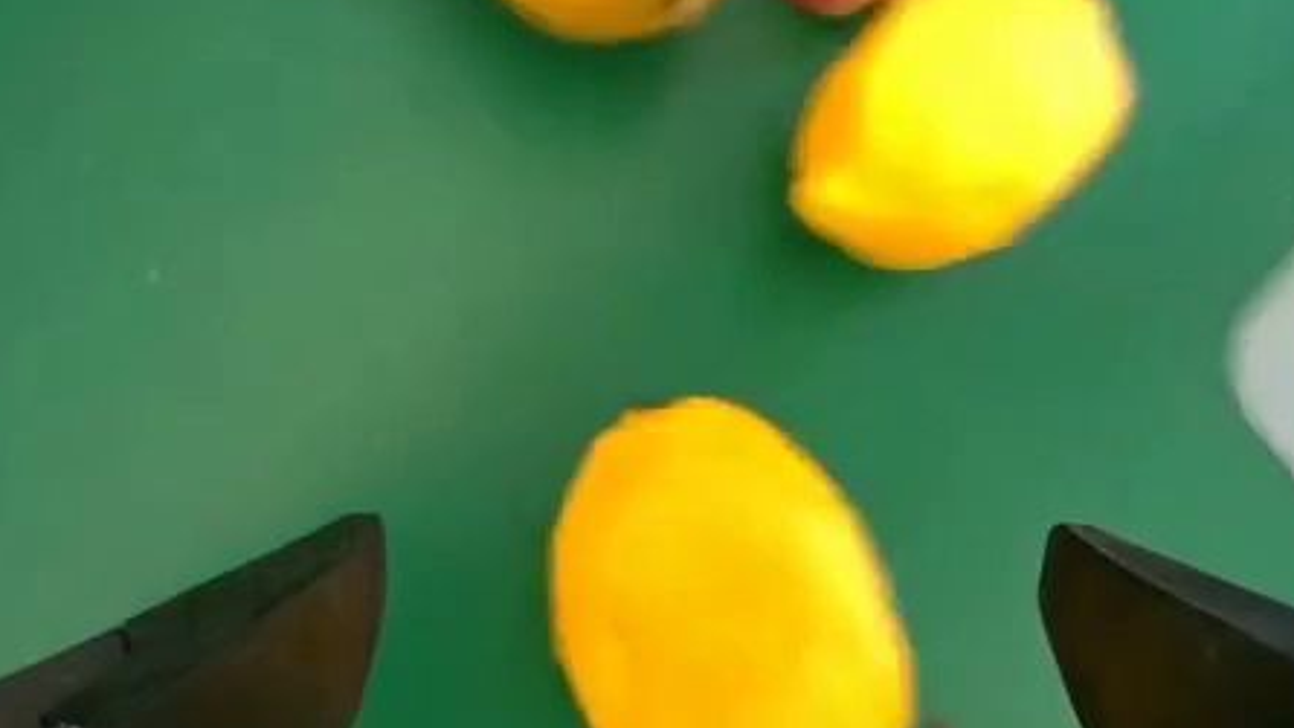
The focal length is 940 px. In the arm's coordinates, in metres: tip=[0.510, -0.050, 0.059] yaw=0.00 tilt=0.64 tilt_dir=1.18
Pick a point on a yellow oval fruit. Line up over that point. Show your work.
Yellow oval fruit: at (732, 654)
Where the gripper would land: (630, 579)
Offset right in the picture ≈ 0.012 m
Offset up in the picture ≈ -0.010 m
Picture right, in the arm's axes = (cos(yaw), sin(yaw)) = (cos(0.00), sin(0.00)) = (1.000, 0.000)
Picture up, in the arm's axes = (-sin(yaw), cos(yaw)) = (0.000, 1.000)
Move = offset right × picture right + offset up × picture up = 0.012 × (1.000, 0.000) + (-0.010) × (0.000, 1.000) = (0.012, -0.010) m
Target = tip + move = (0.510, -0.050) + (0.012, -0.010) = (0.522, -0.060) m
Distance to move = √(0.012² + (-0.010)²) = 0.016 m
Already lined up (within 0.02 m)? 0.016 < 0.02, so yes
